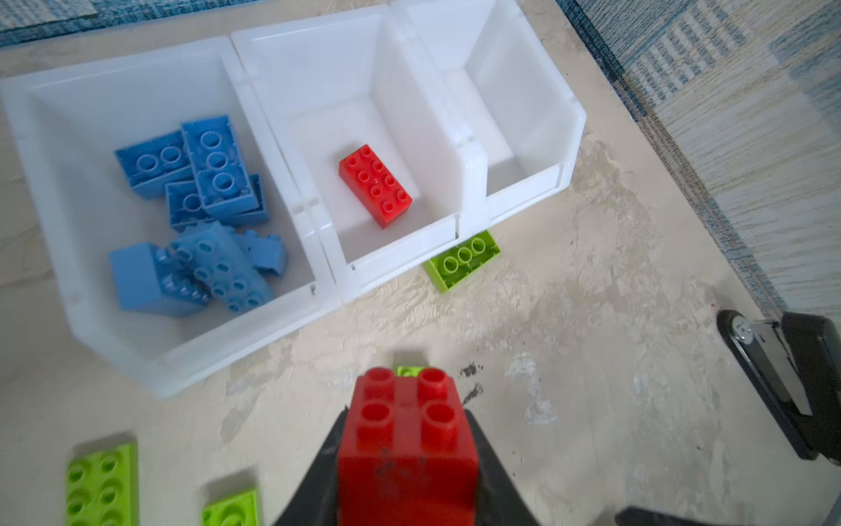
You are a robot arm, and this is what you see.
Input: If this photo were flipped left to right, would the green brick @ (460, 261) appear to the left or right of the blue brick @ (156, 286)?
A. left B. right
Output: A
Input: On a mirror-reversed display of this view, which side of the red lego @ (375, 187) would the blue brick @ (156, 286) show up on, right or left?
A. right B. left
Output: A
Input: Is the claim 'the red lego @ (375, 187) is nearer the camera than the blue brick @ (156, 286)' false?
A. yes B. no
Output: A
